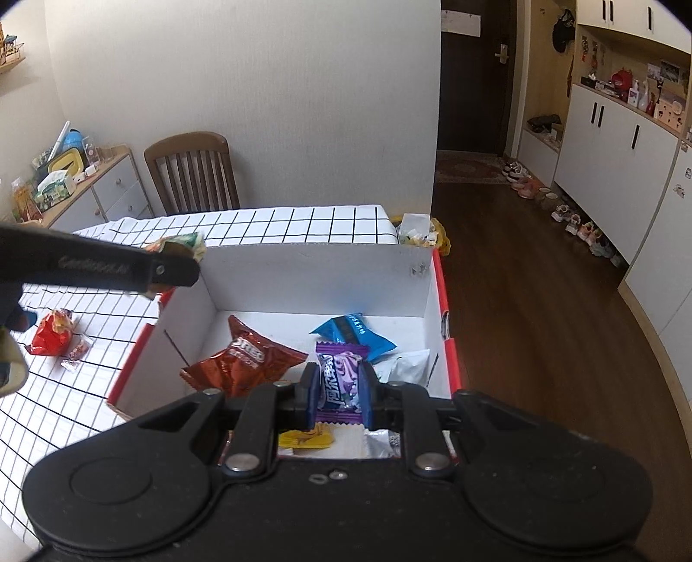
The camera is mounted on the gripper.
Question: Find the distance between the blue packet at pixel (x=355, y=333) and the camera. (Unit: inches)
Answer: 12.4

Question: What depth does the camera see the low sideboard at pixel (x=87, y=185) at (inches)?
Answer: 32.6

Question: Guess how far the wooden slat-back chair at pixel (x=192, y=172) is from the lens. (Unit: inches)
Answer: 44.7

